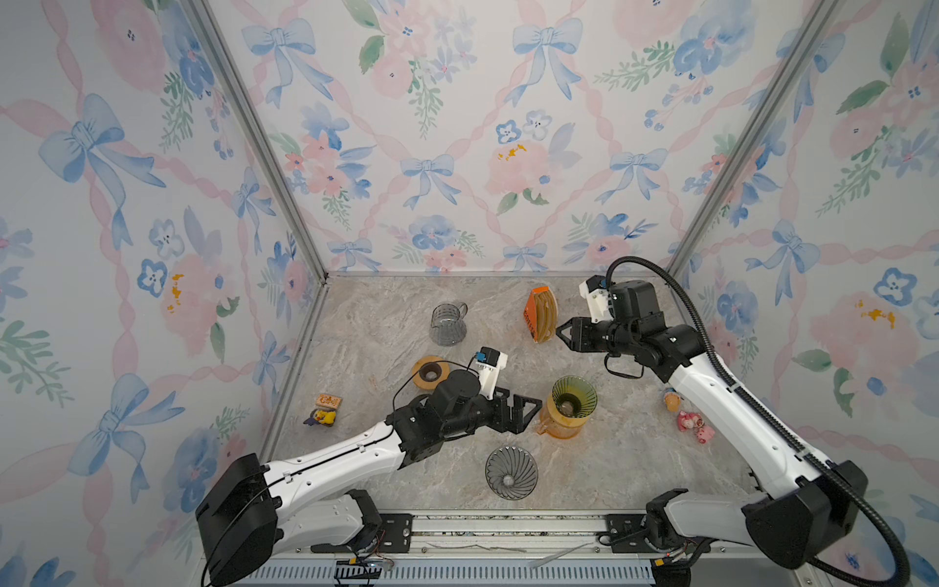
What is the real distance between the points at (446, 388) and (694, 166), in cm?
93.2
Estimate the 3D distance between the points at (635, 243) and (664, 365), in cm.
76.6
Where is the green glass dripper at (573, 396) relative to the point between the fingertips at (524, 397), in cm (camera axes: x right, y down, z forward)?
13.0, 2.3, 10.6
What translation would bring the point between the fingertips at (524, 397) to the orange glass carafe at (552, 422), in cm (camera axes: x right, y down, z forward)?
7.8, 7.9, 9.8
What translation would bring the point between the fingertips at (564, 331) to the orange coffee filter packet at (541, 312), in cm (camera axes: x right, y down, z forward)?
-0.1, -4.0, 26.1
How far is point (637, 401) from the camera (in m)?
0.960
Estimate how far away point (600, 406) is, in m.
0.949
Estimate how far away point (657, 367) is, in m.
0.550
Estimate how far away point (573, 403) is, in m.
0.850
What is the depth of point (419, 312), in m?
1.145
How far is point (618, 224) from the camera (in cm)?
114.3
